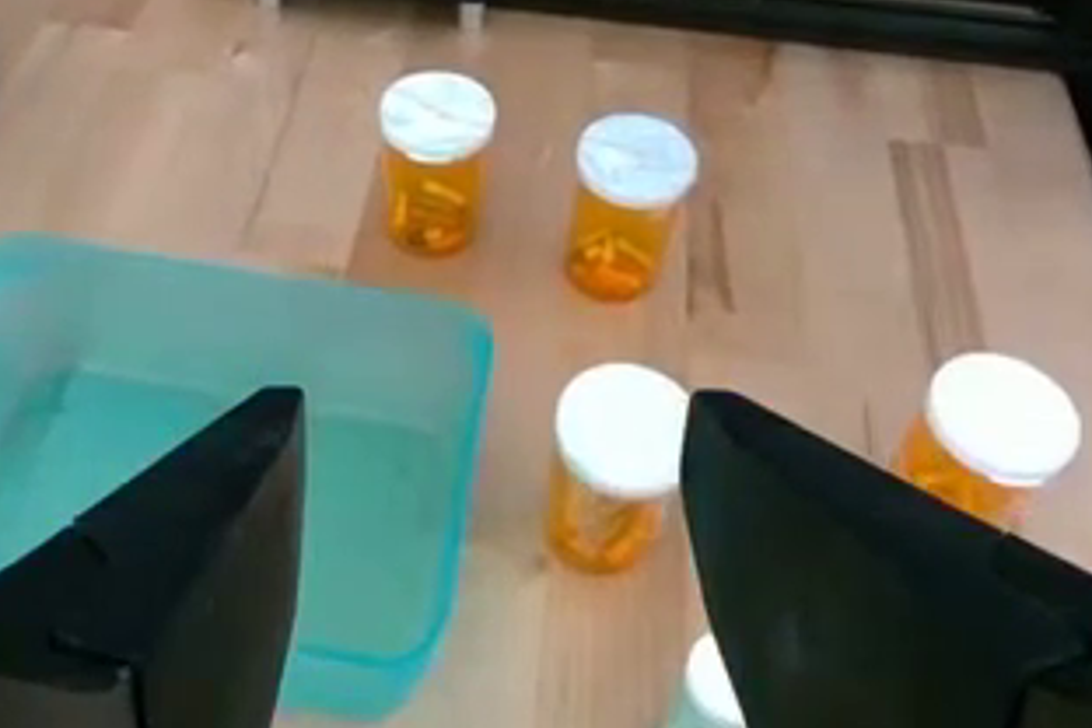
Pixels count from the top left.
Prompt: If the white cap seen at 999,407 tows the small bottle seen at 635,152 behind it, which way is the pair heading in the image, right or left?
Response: right

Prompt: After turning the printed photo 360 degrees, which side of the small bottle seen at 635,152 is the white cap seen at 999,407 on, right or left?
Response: right

